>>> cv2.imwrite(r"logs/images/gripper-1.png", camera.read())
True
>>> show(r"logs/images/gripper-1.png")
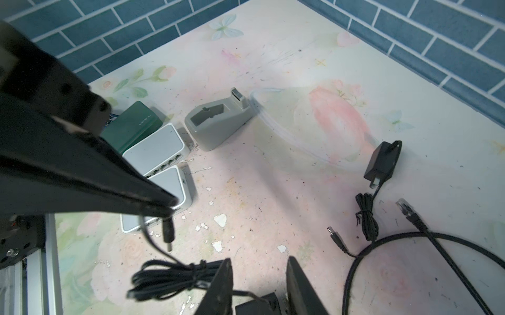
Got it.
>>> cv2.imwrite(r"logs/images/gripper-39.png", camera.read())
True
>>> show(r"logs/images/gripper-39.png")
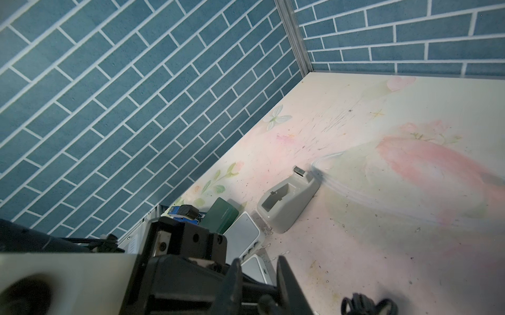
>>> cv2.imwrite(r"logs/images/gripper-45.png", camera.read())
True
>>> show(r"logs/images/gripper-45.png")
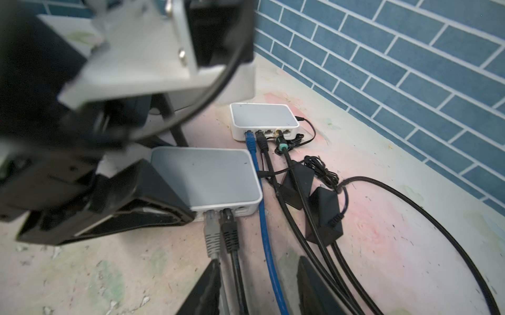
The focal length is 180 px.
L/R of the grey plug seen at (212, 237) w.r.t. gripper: left
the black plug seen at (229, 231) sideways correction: left 2.2 cm
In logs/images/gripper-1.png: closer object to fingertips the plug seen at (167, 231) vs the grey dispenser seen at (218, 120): the plug
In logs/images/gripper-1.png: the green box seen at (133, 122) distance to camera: 34.8 cm
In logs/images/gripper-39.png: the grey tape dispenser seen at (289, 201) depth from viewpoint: 31.2 cm
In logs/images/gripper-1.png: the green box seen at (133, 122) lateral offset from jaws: left 23.8 cm
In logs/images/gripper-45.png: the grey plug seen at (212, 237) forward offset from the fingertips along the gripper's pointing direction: 4.7 cm
